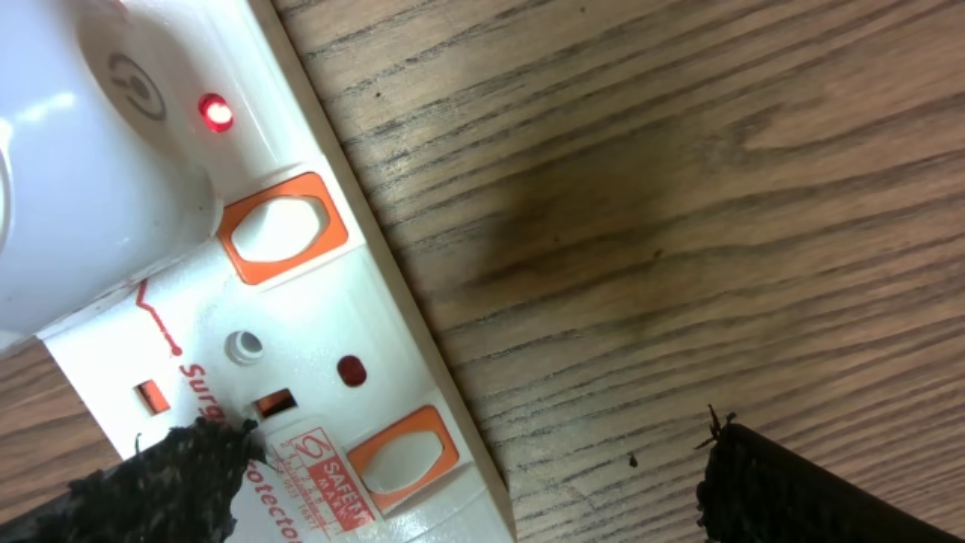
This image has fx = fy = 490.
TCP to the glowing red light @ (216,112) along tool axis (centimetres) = 1.9
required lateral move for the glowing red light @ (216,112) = left
